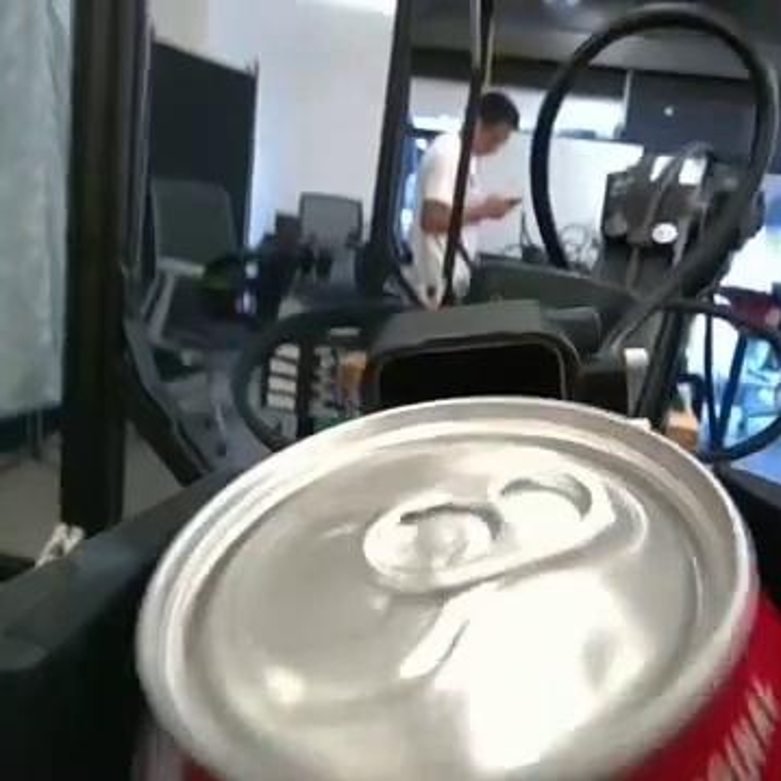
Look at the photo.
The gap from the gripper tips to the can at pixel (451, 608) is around 41 mm.
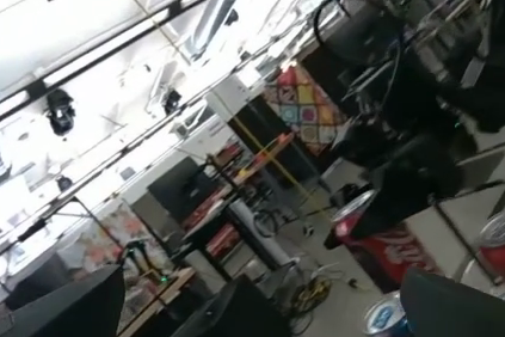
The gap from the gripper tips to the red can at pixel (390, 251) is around 319 mm.
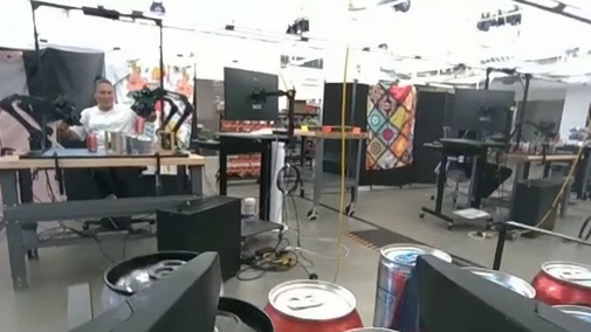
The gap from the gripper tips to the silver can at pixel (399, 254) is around 197 mm.
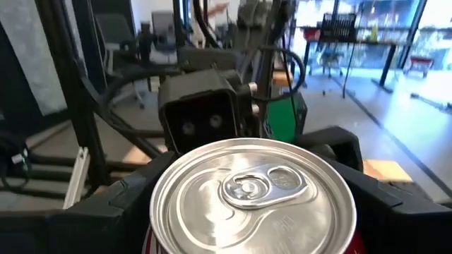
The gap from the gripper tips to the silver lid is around 46 mm.
